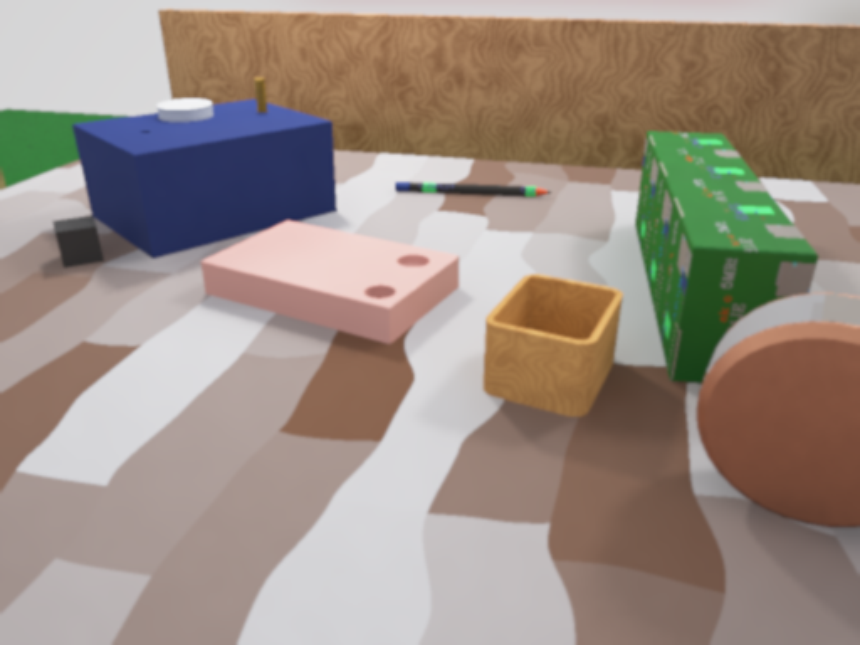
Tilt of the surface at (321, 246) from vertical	90 deg
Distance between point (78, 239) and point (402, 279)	23.5 centimetres
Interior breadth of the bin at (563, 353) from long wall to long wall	4.7 centimetres
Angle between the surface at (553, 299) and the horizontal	90 deg
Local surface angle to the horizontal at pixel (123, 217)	90 deg
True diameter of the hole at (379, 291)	1.8 centimetres
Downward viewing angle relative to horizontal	27 deg
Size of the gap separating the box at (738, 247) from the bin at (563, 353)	2.7 centimetres
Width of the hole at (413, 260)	2.1 centimetres
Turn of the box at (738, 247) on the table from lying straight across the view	80 deg
